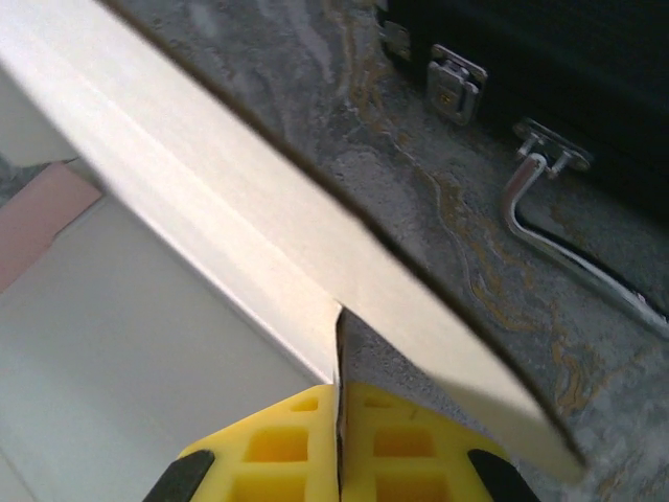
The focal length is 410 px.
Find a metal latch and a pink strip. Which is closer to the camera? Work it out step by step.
Metal latch: at (456, 81), depth ≈ 17.2 cm
Pink strip: at (56, 196), depth ≈ 23.5 cm
Depths: 17.2 < 23.5
Answer: metal latch
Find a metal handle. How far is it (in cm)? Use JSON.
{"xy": [583, 266], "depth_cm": 18.0}
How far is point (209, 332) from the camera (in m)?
0.22
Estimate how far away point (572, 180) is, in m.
0.20
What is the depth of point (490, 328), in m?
0.19
